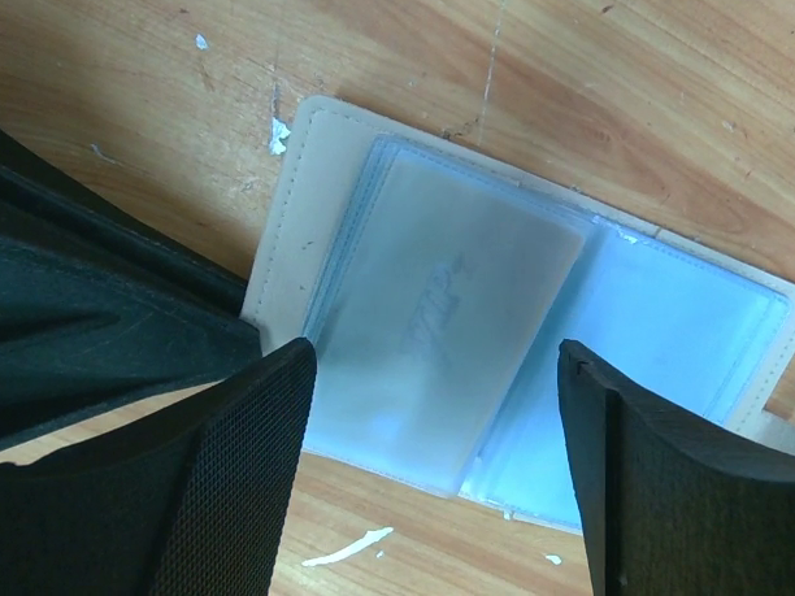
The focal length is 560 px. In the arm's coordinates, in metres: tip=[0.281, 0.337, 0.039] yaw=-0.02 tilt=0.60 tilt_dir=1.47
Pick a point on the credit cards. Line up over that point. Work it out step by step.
Credit cards: at (446, 298)
Where the gripper would land: (435, 346)
Offset right in the picture ≈ 0.003 m
Offset up in the picture ≈ 0.014 m
Picture right, in the arm's axes = (cos(yaw), sin(yaw)) = (cos(-0.02), sin(-0.02)) = (1.000, -0.020)
Picture up, in the arm's axes = (-sin(yaw), cos(yaw)) = (0.020, 1.000)
Move = offset right * picture right + offset up * picture up = 0.003 * (1.000, -0.020) + 0.014 * (0.020, 1.000) = (0.003, 0.014) m
Goal = tip + move = (0.281, 0.337) + (0.003, 0.014) = (0.284, 0.351) m
Length of the move = sqrt(0.003^2 + 0.014^2) = 0.014 m
Already lined up (within 0.02 m)? 0.014 < 0.02, so yes
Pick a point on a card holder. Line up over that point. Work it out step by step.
Card holder: at (303, 181)
Where the gripper would land: (435, 346)
Offset right in the picture ≈ -0.033 m
Offset up in the picture ≈ 0.046 m
Picture right, in the arm's axes = (cos(yaw), sin(yaw)) = (cos(-0.02), sin(-0.02)) = (1.000, -0.020)
Picture up, in the arm's axes = (-sin(yaw), cos(yaw)) = (0.020, 1.000)
Move = offset right * picture right + offset up * picture up = -0.033 * (1.000, -0.020) + 0.046 * (0.020, 1.000) = (-0.032, 0.047) m
Goal = tip + move = (0.281, 0.337) + (-0.032, 0.047) = (0.249, 0.384) m
Length of the move = sqrt((-0.032)^2 + 0.047^2) = 0.057 m
Already lined up (within 0.02 m)? 0.057 >= 0.02, so no
